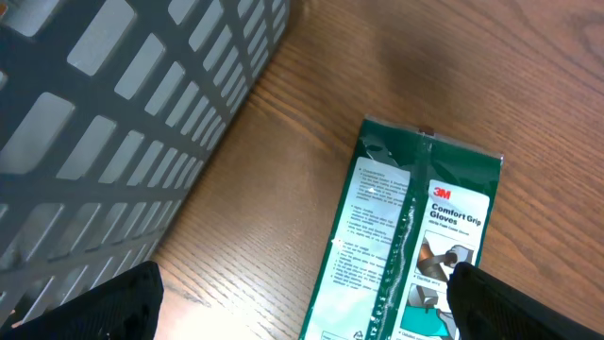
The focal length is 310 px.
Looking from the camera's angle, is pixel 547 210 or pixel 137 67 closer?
pixel 137 67

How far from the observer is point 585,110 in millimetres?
304

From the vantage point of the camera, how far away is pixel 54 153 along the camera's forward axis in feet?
0.344

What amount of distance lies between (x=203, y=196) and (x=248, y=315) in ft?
0.390

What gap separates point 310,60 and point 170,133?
186 millimetres

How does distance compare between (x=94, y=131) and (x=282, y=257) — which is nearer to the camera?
(x=94, y=131)

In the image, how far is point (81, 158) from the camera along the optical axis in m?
0.119

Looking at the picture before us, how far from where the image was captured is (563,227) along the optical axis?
288mm

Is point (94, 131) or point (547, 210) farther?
point (547, 210)

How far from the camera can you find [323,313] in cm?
26.9

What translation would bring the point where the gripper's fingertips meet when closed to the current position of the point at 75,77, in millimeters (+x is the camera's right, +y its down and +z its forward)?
(-73, -63, 2)

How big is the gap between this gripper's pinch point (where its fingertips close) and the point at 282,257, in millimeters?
199

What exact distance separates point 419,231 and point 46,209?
0.258 m

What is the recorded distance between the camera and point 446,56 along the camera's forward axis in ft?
1.029

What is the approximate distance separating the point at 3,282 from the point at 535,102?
0.410 m

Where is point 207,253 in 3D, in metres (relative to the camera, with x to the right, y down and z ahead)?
(-0.092, 0.079, 0.290)

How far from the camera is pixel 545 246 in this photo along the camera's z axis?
28.6 cm

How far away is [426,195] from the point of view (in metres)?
0.280

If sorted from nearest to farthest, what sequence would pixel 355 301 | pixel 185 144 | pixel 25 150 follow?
pixel 25 150, pixel 185 144, pixel 355 301

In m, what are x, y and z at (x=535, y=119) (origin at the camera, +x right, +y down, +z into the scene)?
(0.231, -0.051, 0.303)

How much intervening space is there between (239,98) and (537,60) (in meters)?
0.304

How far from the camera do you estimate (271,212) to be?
0.294 metres

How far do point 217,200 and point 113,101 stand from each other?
186mm

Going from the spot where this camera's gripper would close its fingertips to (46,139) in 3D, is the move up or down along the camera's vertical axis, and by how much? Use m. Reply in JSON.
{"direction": "up", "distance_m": 0.044}

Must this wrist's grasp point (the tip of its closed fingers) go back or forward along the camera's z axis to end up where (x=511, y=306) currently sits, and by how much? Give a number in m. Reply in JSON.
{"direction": "back", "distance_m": 0.028}

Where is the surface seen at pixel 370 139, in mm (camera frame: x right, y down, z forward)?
(64, -30, 297)

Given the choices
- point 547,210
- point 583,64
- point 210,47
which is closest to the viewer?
point 210,47
